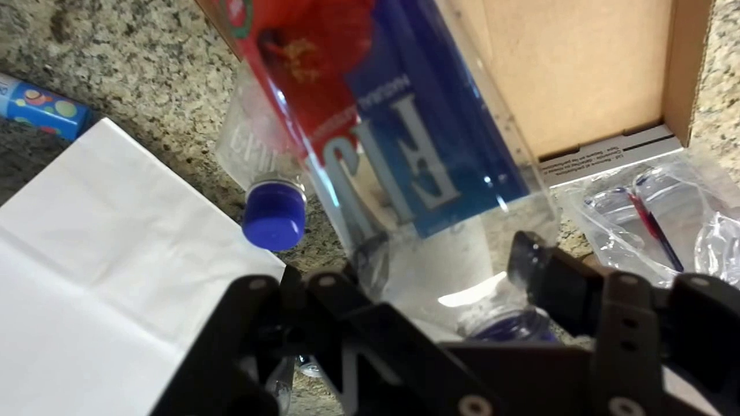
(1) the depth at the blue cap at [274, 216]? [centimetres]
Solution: Close to 20.8 centimetres.
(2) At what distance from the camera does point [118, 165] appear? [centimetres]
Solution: The camera is 37.0 centimetres from point [118, 165].
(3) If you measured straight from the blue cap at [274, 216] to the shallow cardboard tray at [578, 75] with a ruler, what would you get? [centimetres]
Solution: My estimate is 31.4 centimetres.
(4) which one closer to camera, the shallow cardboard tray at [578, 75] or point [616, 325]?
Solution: Point [616, 325] is the nearer one.
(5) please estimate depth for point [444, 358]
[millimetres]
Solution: The camera is 81 millimetres from point [444, 358].
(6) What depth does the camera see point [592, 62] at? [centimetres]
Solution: Its depth is about 36.9 centimetres.
